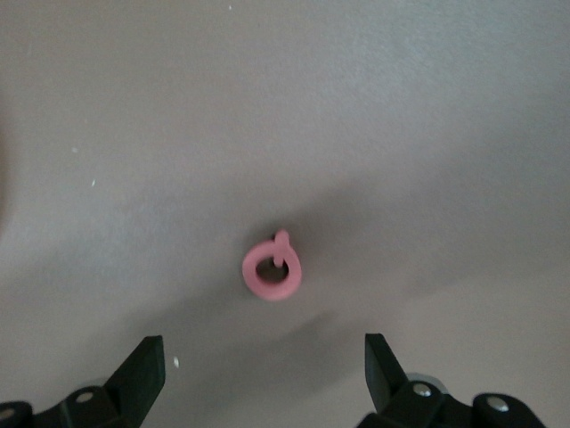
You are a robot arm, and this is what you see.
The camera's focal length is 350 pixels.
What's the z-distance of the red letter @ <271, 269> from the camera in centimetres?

19.6 cm

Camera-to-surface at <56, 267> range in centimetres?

20.4 cm

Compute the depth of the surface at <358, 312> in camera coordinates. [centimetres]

19.9 cm

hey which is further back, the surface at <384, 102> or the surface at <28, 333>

the surface at <28, 333>

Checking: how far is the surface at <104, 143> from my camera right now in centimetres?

18.8 cm

